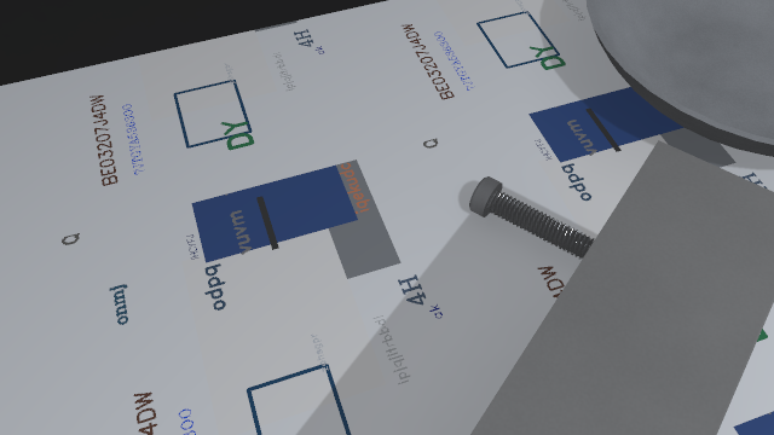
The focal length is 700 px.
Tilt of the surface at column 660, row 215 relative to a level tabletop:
0°
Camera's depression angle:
54°
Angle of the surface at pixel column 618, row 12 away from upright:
46°
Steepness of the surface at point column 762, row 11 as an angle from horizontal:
29°
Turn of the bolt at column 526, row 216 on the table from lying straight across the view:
35°
